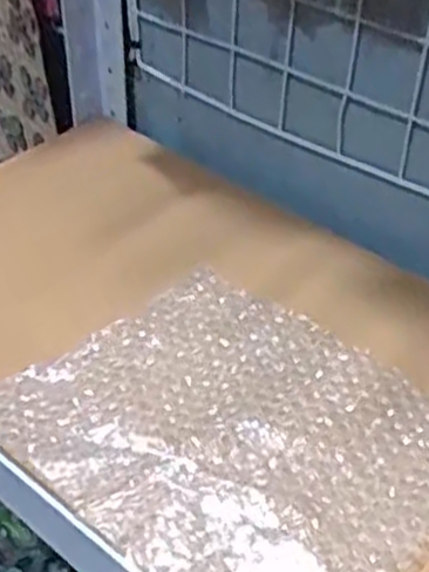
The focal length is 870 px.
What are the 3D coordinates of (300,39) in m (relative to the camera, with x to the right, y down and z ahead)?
(0.058, -0.165, 0.608)

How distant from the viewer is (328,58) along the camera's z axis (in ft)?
1.949

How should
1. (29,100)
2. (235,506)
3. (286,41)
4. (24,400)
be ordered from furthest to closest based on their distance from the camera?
1. (29,100)
2. (286,41)
3. (24,400)
4. (235,506)

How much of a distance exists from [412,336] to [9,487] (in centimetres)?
27.2

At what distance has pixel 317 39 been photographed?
0.597 meters

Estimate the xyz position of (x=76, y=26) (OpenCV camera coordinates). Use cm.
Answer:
(-11.0, -20.5, 71.7)

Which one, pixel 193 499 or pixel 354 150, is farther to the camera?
pixel 354 150

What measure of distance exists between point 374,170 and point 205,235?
5.09 inches

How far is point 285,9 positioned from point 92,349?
263mm

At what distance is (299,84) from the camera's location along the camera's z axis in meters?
0.626

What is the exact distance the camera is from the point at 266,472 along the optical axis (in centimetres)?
46.7

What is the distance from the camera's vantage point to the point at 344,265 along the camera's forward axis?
2.087 feet

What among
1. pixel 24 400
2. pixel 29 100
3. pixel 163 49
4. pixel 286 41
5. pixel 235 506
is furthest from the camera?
pixel 29 100

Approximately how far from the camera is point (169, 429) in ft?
1.603

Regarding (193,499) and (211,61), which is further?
(211,61)

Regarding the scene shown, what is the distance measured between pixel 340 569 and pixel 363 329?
19.1 cm

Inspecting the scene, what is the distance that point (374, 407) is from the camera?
50.5 centimetres

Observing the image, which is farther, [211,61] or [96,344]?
[211,61]

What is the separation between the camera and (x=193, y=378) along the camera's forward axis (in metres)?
0.521

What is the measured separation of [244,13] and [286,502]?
0.362m

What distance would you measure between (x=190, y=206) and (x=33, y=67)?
0.228 m

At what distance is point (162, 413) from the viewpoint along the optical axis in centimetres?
49.7

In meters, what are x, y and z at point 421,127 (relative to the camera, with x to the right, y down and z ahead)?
(0.132, -0.100, 0.571)
